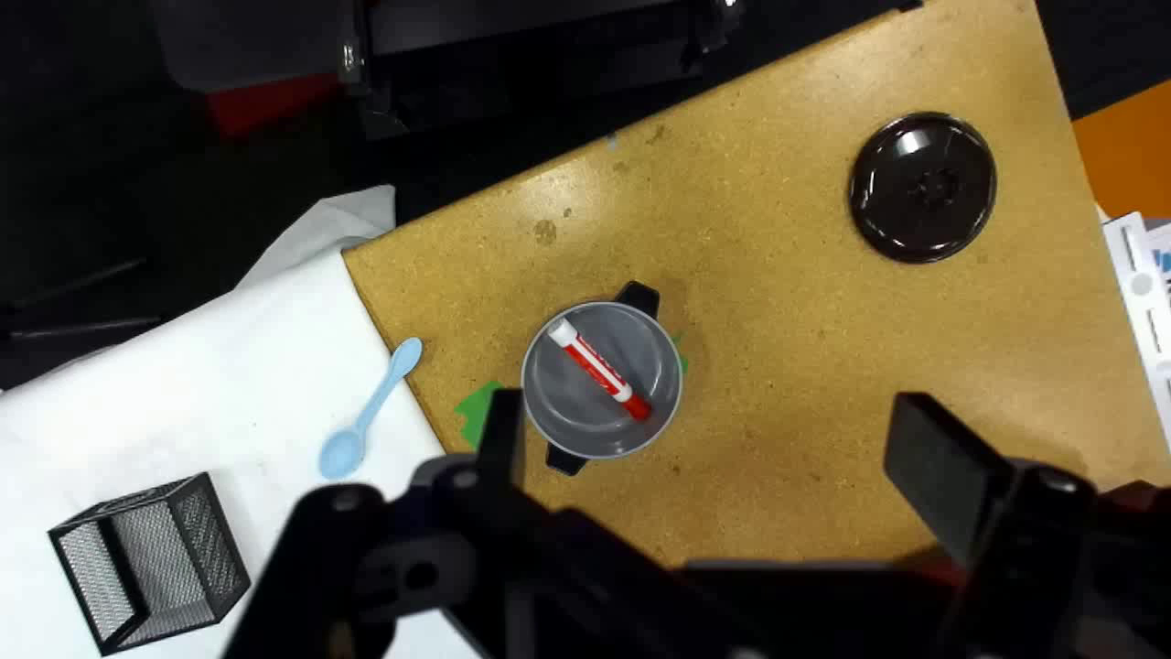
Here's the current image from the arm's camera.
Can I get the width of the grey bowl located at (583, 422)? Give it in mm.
131 mm
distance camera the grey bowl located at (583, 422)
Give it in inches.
22.7 in
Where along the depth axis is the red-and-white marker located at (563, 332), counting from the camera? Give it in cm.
50.6 cm
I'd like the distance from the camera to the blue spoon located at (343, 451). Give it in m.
0.571 m
